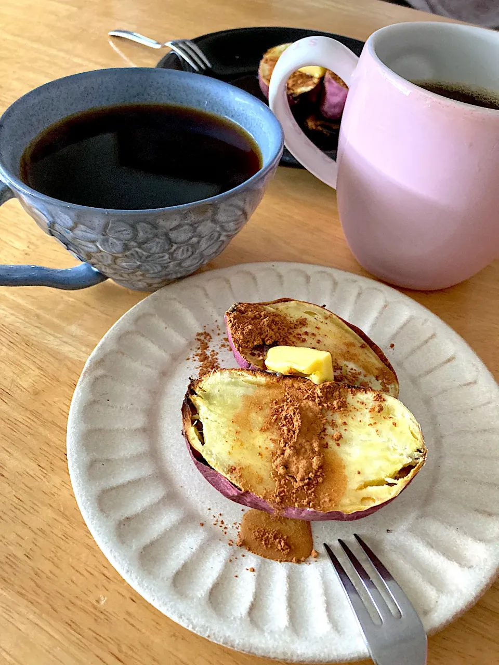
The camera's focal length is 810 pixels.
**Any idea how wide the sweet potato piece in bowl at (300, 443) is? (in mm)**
56 millimeters

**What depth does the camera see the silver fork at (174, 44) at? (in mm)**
528 millimeters

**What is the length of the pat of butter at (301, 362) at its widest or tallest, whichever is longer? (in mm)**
28 millimeters

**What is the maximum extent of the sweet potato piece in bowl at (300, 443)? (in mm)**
100 millimeters

